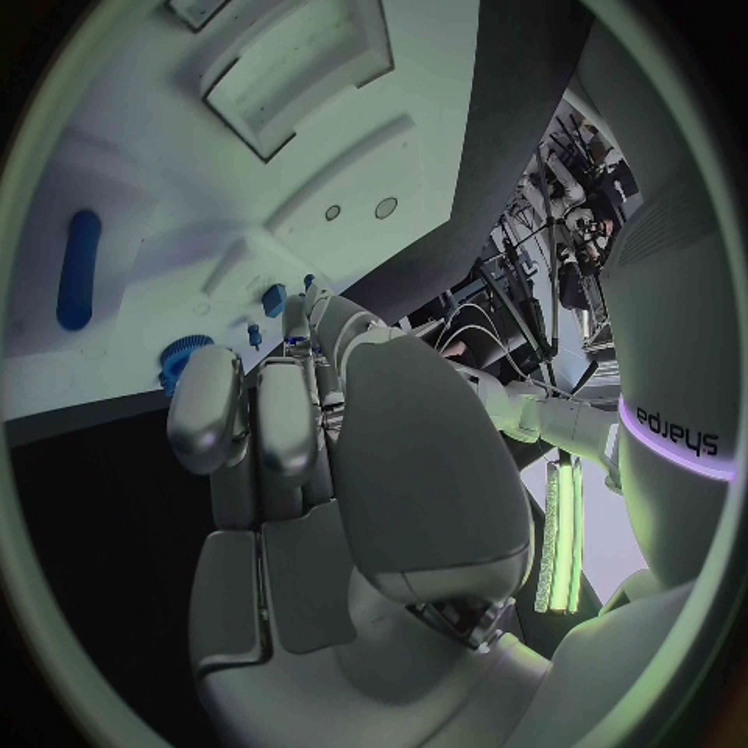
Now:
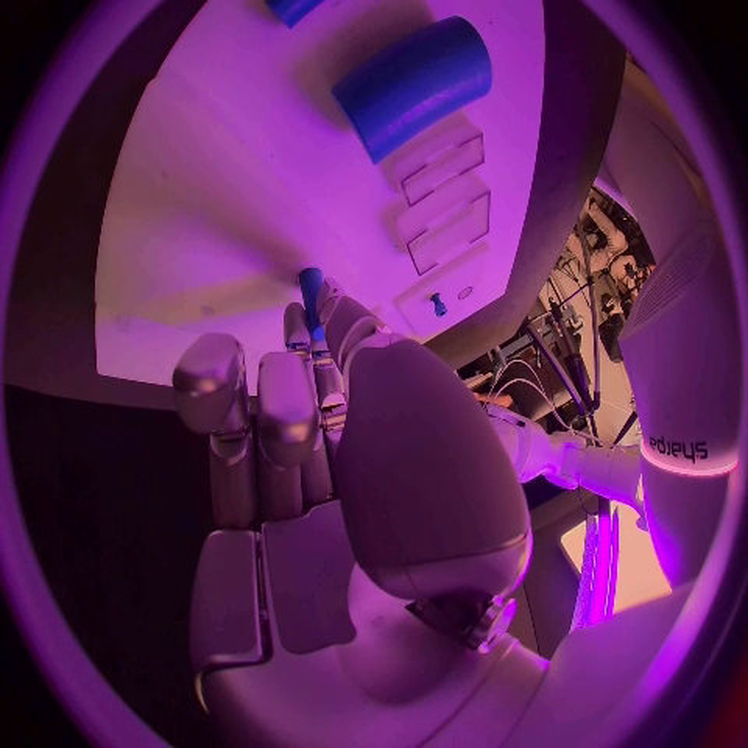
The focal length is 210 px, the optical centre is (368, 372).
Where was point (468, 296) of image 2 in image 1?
[394, 213]
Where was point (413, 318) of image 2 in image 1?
[310, 252]
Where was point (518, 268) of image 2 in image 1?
[466, 183]
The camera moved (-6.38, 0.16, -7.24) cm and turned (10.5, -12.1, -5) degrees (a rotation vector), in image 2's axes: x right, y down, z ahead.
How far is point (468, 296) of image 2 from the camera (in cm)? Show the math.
In image 1: (394, 213)
Lens distortion: too large to triangulate
Estimated depth ≈ 26.1 cm
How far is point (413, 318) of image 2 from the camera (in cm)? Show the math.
In image 1: (310, 252)
Lens distortion: too large to triangulate
Estimated depth ≈ 25.7 cm
